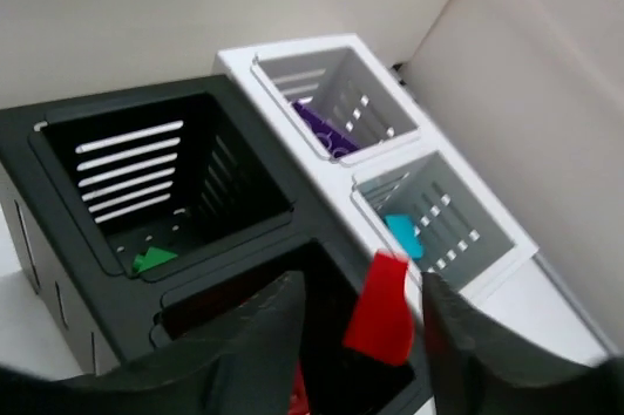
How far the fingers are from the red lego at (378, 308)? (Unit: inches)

0.5 inches

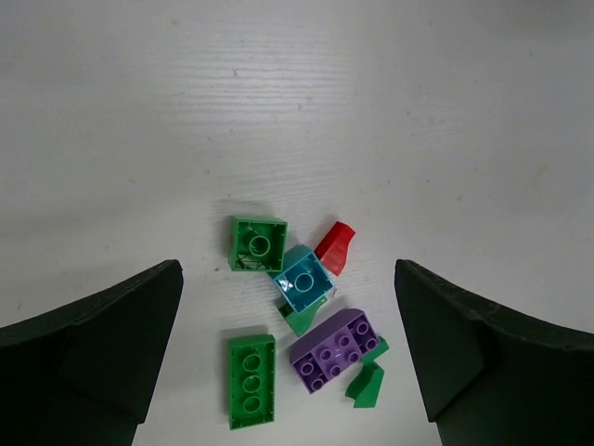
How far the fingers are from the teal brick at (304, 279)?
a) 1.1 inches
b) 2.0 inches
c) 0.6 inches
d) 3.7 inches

d)

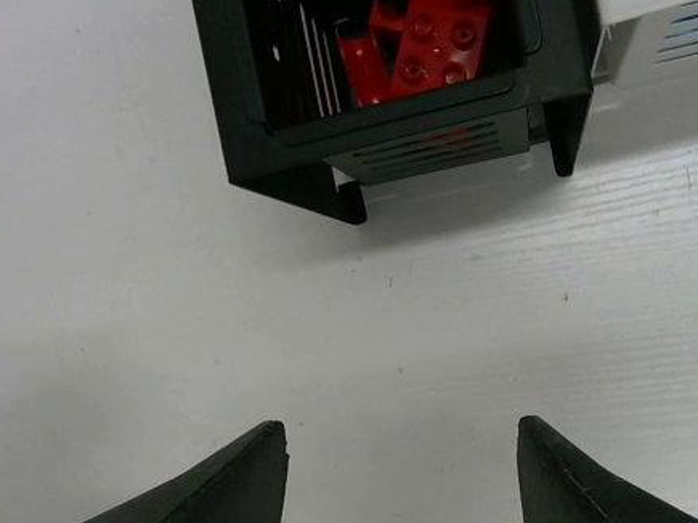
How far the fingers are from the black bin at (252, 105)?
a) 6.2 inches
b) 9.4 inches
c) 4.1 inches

c)

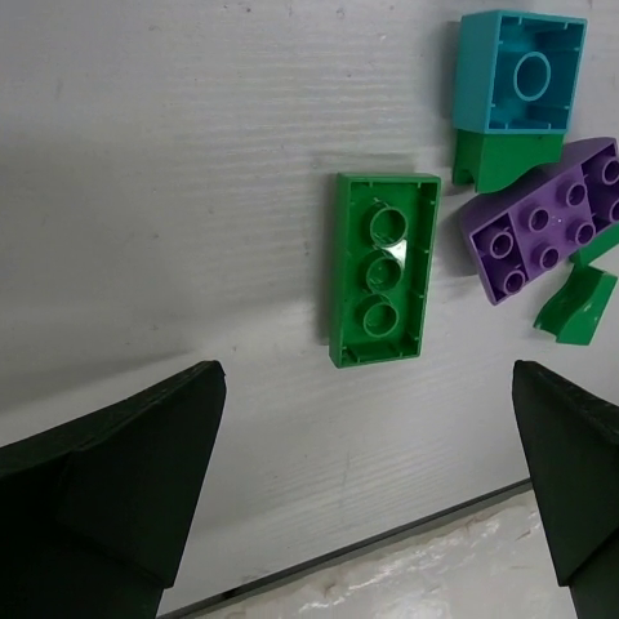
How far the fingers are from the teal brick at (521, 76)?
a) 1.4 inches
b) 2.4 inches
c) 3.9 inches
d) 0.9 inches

c)

